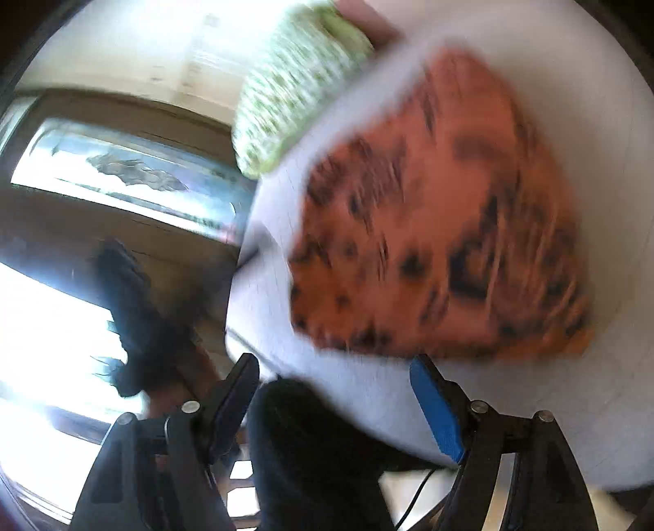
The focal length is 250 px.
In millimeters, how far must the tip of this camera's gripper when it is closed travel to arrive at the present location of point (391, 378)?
118

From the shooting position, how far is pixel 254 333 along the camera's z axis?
1.659ft

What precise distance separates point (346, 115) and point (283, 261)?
13.48 inches

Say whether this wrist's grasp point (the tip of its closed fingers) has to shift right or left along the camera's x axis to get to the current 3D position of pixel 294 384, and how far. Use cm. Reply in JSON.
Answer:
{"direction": "left", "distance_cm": 4.8}

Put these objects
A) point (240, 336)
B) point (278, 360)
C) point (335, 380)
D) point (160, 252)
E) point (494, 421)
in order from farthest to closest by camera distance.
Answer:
point (160, 252) → point (240, 336) → point (278, 360) → point (335, 380) → point (494, 421)

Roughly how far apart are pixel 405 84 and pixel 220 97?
1073 mm

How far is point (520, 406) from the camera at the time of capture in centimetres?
12.1

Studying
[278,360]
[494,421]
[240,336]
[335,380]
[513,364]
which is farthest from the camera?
[240,336]

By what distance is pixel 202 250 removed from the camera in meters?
0.956

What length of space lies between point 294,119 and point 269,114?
0.242 ft

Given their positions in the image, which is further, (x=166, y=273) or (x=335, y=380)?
(x=166, y=273)

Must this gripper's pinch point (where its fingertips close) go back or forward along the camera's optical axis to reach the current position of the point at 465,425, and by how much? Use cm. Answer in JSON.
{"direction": "back", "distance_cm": 6.3}

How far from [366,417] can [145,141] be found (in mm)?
1248

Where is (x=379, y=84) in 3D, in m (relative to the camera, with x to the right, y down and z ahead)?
(0.102, -0.410, 0.382)

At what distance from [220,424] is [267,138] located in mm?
725

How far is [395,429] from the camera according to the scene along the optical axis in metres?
0.198

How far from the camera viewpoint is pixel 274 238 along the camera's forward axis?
21.77 inches

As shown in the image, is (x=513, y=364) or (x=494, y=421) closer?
(x=494, y=421)

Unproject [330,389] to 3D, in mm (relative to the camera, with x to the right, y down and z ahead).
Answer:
(1, 123, 282)

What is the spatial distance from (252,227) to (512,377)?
0.748 m

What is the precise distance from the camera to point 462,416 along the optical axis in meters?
0.070

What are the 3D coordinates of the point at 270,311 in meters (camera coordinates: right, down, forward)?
(-0.113, 0.049, 0.470)

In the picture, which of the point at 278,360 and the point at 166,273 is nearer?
the point at 278,360

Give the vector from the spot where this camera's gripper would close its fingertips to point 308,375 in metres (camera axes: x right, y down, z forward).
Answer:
(-0.030, 0.083, 0.194)

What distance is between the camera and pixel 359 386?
24.8 centimetres

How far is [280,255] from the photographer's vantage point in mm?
498

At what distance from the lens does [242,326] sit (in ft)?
1.909
